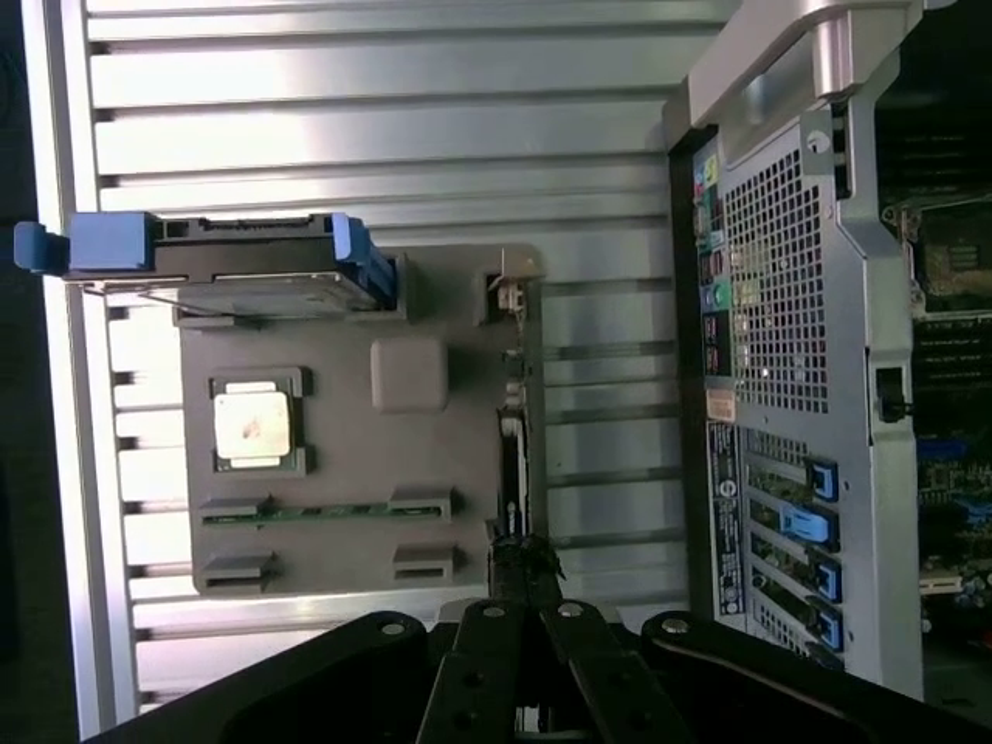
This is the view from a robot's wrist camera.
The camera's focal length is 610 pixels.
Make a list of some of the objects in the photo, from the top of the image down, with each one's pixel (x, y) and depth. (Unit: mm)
1. silver computer case: [777, 117]; 266 mm
2. CPU processor: [256, 414]; 352 mm
3. gray plastic board: [399, 485]; 373 mm
4. green RAM stick: [268, 515]; 349 mm

